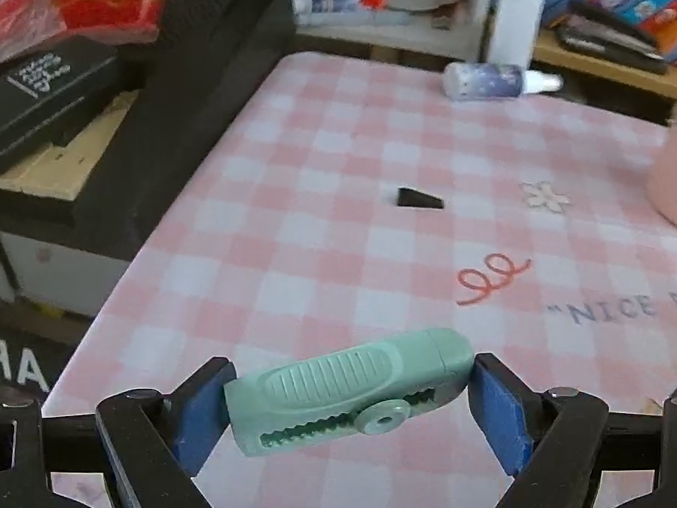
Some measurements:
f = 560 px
Ranking the pink checked tablecloth at (355, 163) and the mint-green ribbed plastic correction-tape dispenser at (355, 401) by distance from the camera, which comes out farther?
=> The pink checked tablecloth
Give me a length estimate for the mint-green ribbed plastic correction-tape dispenser at (355, 401).
=> 5.8 cm
Give me the width of the mint-green ribbed plastic correction-tape dispenser at (355, 401), please.
=> 2.1 cm
